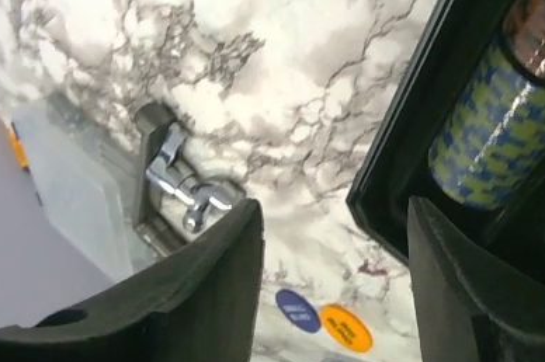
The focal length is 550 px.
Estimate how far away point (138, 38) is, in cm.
39.2
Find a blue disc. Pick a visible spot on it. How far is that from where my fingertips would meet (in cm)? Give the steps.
Where the fingertips would meet: at (335, 209), depth: about 14.9 cm
Blue disc: at (294, 307), depth: about 47.6 cm
Ahead = object depth - fingertip depth = 47.6 - 14.9 = 32.7 cm
Right of the fingertips: about -4.8 cm
Down from the fingertips: about 12.8 cm
Straight-line distance = sqrt(ahead^2 + right^2 + down^2) = sqrt(32.7^2 + (-4.8)^2 + 12.8^2) = 35.4 cm
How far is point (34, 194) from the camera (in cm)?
75.0
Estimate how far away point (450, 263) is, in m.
0.095
